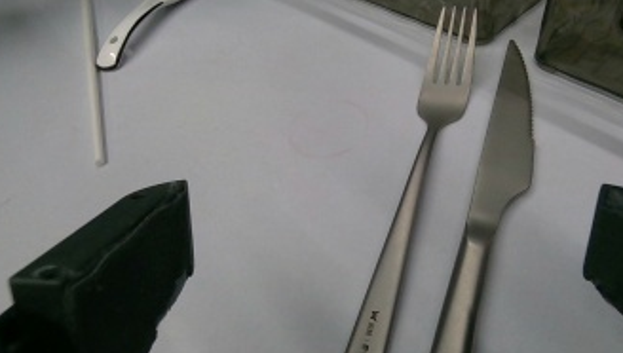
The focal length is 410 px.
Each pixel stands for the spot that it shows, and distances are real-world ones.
- Distance (the point at (434, 128), the point at (118, 0)): 12 in
- Distance (the point at (434, 152), the point at (473, 116)): 1 in
- Distance (the point at (437, 169), the point at (2, 162)): 9 in
- sensor-to-point at (2, 162) distance: 9 in
- the point at (434, 152) camera distance: 7 in
- camera proximity the point at (118, 0) vs the point at (434, 128): the point at (434, 128)
- closest to lens, the point at (437, 169) or the point at (365, 21): the point at (437, 169)
- depth at the point at (473, 116): 7 in
